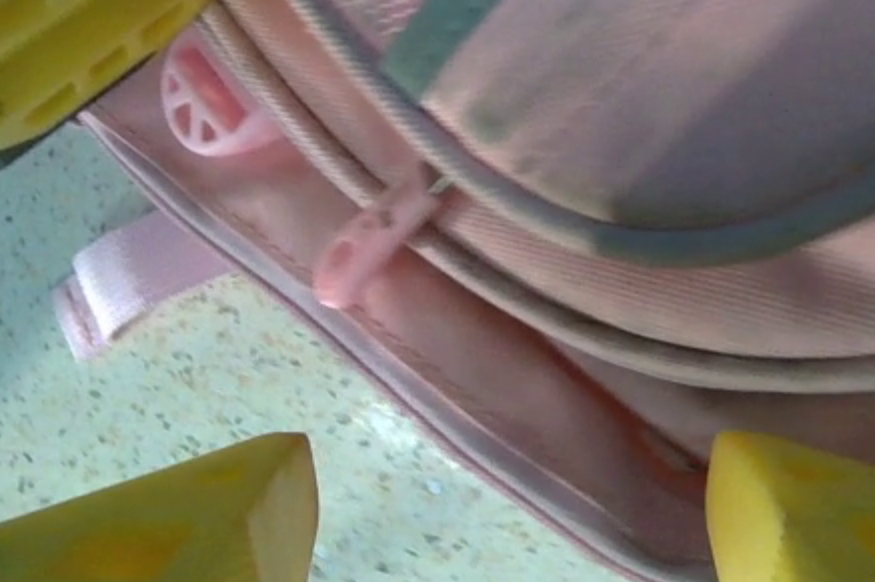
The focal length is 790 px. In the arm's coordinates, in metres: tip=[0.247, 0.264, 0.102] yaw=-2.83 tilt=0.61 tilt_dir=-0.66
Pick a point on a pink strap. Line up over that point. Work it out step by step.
Pink strap: at (179, 265)
Where the gripper would land: (591, 404)
Error right in the picture ≈ -0.135 m
Error up in the picture ≈ 0.017 m
Picture right, in the arm's axes = (cos(yaw), sin(yaw)) = (cos(-2.83), sin(-2.83)) = (-0.952, -0.307)
Picture up, in the arm's axes = (-sin(yaw), cos(yaw)) = (0.307, -0.952)
Move = error right × picture right + error up × picture up = -0.135 × (-0.952, -0.307) + 0.017 × (0.307, -0.952) = (0.134, 0.025) m
New position = tip + move = (0.247, 0.264) + (0.134, 0.025) = (0.381, 0.289) m
Distance to move = √(0.134² + 0.025²) = 0.136 m
Lined up already (within 0.02 m)? 0.136 ≥ 0.02, so no
